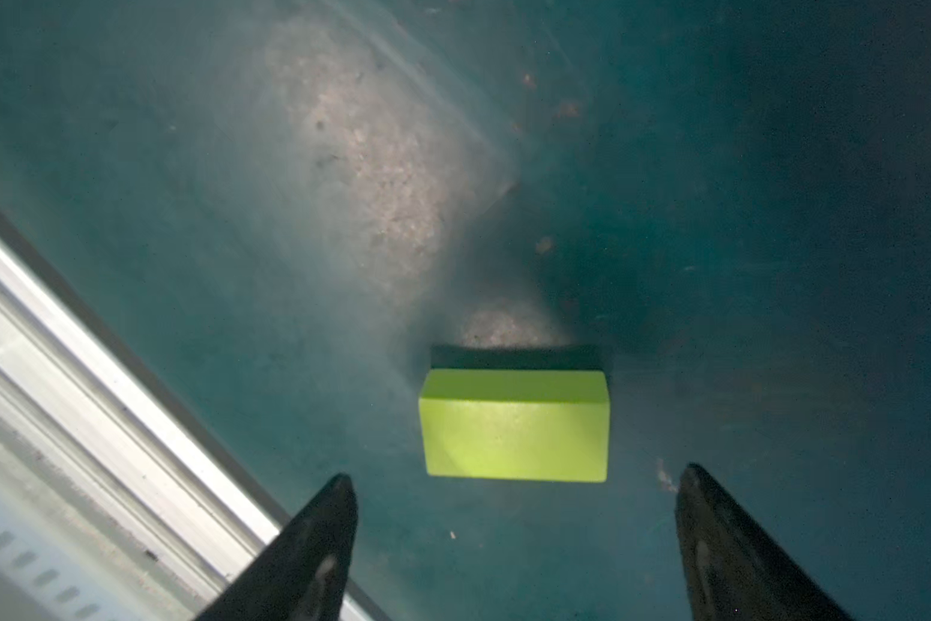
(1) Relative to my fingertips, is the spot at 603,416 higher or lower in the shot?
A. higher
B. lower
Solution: A
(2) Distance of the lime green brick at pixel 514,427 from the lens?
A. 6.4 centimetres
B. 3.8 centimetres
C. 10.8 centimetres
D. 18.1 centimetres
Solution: C
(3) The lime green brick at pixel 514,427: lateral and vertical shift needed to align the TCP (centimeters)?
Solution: 0.4 centimetres right, then 0.2 centimetres up.
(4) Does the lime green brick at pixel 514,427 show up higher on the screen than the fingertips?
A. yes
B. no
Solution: A
